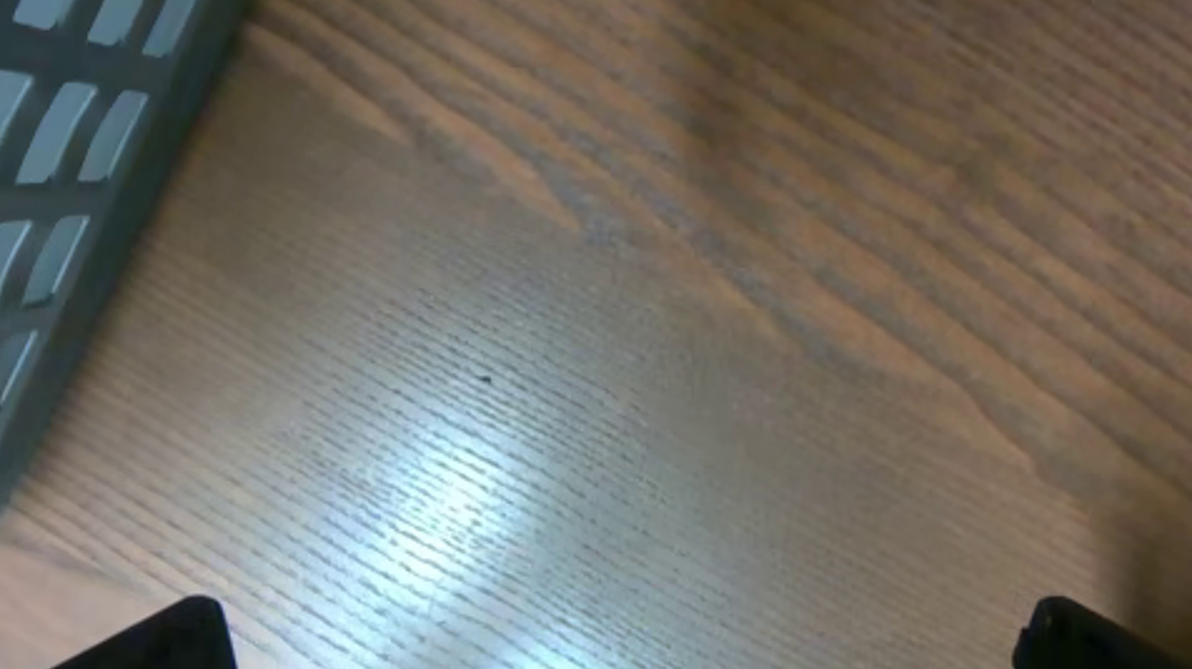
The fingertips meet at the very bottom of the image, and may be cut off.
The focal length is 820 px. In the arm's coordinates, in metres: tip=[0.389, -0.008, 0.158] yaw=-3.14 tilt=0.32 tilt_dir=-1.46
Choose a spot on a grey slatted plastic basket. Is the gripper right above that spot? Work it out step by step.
Grey slatted plastic basket: at (23, 28)
Spot straight below the gripper: (633, 394)
Error right in the picture: about -0.117 m
Error up in the picture: about 0.086 m
Picture right, in the arm's axes = (cos(yaw), sin(yaw)) = (cos(-3.14), sin(-3.14)) = (-1.000, -0.002)
Picture up, in the arm's axes = (-sin(yaw), cos(yaw)) = (0.002, -1.000)
Move = error right * picture right + error up * picture up = -0.117 * (-1.000, -0.002) + 0.086 * (0.002, -1.000) = (0.117, -0.086) m
Goal = tip + move = (0.389, -0.008) + (0.117, -0.086) = (0.506, -0.094) m
Distance to move = sqrt(0.117^2 + (-0.086)^2) = 0.145 m
Lined up (within 0.02 m)? 0.145 >= 0.02, so no
